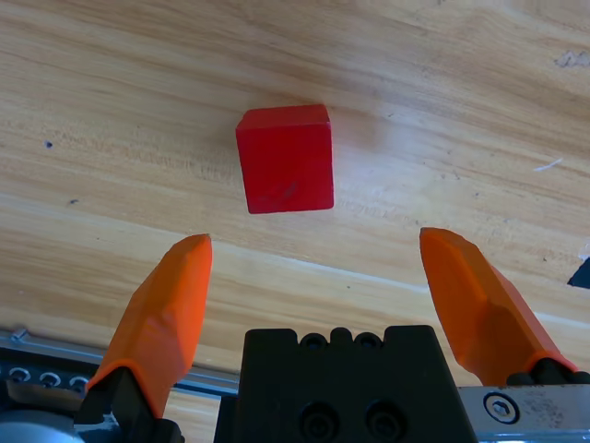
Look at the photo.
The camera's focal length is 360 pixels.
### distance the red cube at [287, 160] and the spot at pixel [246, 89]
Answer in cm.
~5.1 cm

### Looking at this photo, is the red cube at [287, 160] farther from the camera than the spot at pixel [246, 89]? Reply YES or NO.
NO

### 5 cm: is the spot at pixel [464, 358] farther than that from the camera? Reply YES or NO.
YES

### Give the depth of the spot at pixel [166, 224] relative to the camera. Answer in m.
~0.218 m

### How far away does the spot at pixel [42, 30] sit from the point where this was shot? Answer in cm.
~16.8 cm

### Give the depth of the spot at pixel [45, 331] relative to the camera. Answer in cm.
~26.3 cm

